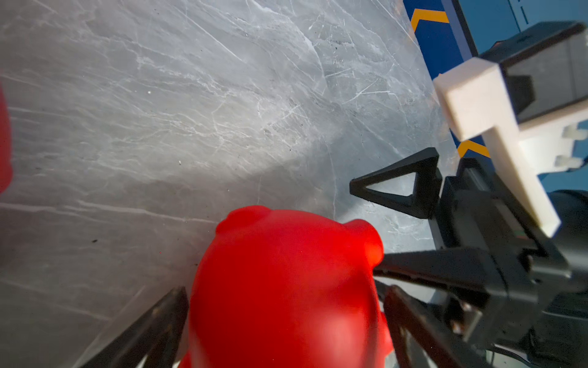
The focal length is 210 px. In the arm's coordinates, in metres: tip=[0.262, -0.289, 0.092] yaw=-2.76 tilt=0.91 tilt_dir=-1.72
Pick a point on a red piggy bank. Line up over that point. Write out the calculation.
Red piggy bank: at (284, 307)
Where the gripper would land: (287, 297)
Error right in the picture ≈ -0.010 m
Error up in the picture ≈ 0.000 m
Picture right, in the arm's axes = (cos(yaw), sin(yaw)) = (cos(-2.76), sin(-2.76)) = (-0.928, -0.372)
Picture up, in the arm's axes = (-sin(yaw), cos(yaw)) = (0.372, -0.928)
Move = error right × picture right + error up × picture up = -0.010 × (-0.928, -0.372) + 0.000 × (0.372, -0.928) = (0.009, 0.004) m
Goal = tip + move = (0.262, -0.289) + (0.009, 0.004) = (0.271, -0.285) m
Distance to move = √(0.009² + 0.004²) = 0.010 m
Lined up already (within 0.02 m)? 0.010 < 0.02, so yes
